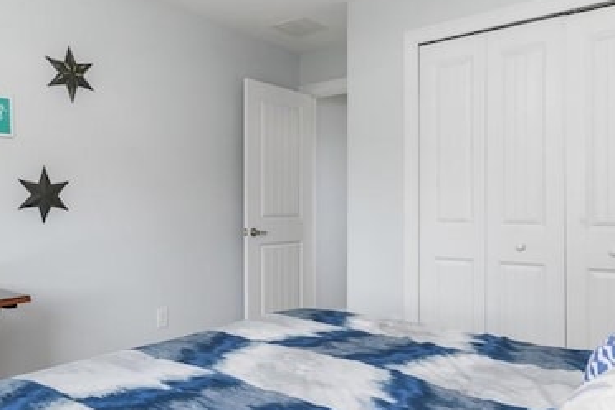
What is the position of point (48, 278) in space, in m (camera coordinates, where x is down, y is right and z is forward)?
(0.41, -1.45, 2.84)

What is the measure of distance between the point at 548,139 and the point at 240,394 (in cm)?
220

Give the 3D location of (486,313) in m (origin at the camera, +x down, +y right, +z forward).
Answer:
(0.60, 0.99, 2.94)

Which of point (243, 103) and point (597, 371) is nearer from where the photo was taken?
point (597, 371)

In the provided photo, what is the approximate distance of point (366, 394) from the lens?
1235 millimetres

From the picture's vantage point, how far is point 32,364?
2.79 m

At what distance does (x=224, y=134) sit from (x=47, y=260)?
1.59 m

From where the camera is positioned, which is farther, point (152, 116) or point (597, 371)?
point (152, 116)

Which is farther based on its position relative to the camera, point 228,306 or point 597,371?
point 228,306

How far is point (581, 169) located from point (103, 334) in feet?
9.25

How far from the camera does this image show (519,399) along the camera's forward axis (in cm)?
123

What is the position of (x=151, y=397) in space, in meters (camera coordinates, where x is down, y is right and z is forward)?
(0.44, -0.36, 1.19)

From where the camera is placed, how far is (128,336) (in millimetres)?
3249

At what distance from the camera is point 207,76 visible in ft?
12.4

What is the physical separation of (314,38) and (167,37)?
125 centimetres

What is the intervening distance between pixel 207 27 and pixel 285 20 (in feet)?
1.88

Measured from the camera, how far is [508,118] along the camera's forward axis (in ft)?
9.34

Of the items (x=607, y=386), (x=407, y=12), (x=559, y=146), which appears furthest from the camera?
(x=407, y=12)

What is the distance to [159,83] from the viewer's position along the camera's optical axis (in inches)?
135

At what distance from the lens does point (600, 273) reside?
2.60 meters

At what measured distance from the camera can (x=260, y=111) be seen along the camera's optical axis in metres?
3.90

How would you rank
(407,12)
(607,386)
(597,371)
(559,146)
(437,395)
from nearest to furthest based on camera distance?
(607,386)
(597,371)
(437,395)
(559,146)
(407,12)

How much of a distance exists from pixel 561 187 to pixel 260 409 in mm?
2152
